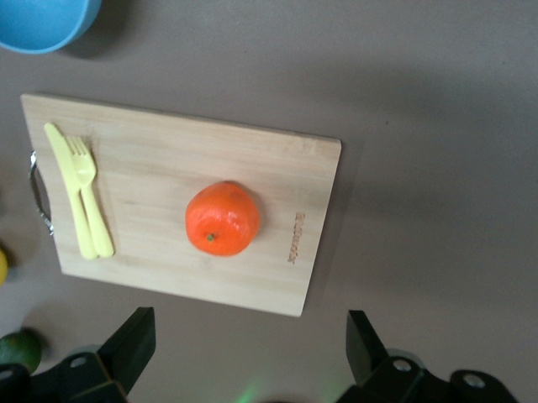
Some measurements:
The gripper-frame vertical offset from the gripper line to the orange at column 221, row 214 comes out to 4.0 cm up.
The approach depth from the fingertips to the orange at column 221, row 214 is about 14.9 cm.
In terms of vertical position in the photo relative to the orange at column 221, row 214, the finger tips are further down.
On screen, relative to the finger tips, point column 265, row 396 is lower.
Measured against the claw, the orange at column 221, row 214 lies left.
